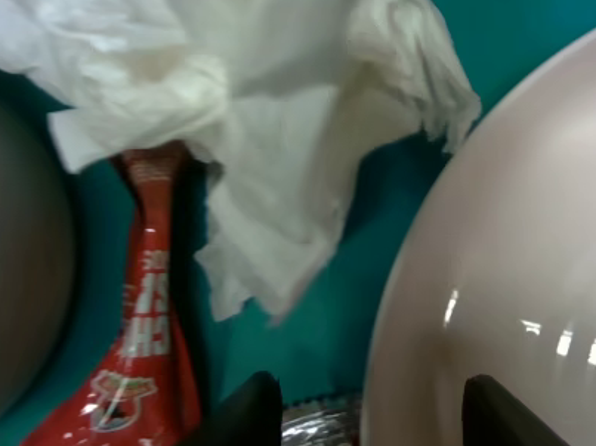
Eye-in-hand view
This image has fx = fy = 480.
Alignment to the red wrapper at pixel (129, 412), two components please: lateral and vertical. 51 mm to the left / 7 mm down
